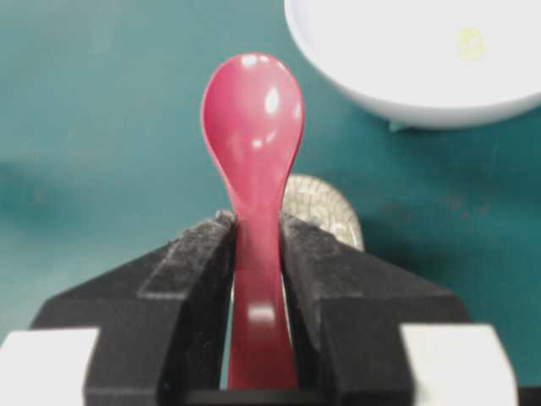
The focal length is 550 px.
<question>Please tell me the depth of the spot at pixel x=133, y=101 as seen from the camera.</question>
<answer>13.8 in</answer>
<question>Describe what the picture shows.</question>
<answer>A black gripper holds a shiny red spoon-like utensil above a teal surface, with a round beige object beneath it and part of a white dish at the upper right.</answer>
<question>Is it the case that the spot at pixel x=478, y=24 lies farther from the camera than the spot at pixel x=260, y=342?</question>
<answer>yes</answer>
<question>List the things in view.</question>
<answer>Red spoon-like utensil, black gripper fingers, white dish, round beige object, teal surface</answer>
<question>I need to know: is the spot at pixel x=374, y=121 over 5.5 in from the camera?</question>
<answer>yes</answer>
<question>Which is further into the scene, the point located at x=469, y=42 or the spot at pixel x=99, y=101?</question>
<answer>the spot at pixel x=99, y=101</answer>
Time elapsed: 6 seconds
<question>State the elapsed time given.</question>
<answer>6 seconds</answer>
